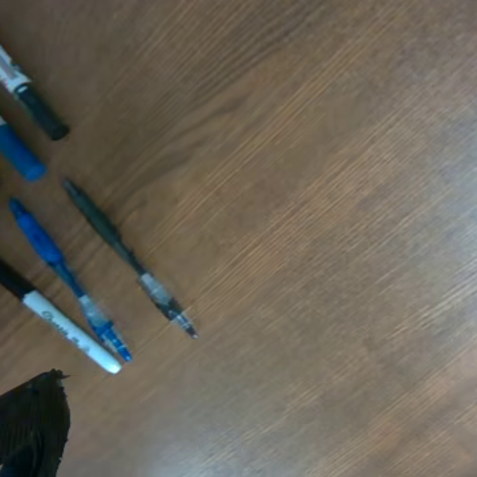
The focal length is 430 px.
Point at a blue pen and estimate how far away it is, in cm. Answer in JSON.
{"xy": [47, 249], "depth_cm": 30.7}
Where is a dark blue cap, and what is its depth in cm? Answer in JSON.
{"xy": [5, 139], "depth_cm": 29.2}
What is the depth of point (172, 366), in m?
0.32
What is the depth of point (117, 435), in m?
0.34
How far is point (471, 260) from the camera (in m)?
0.27
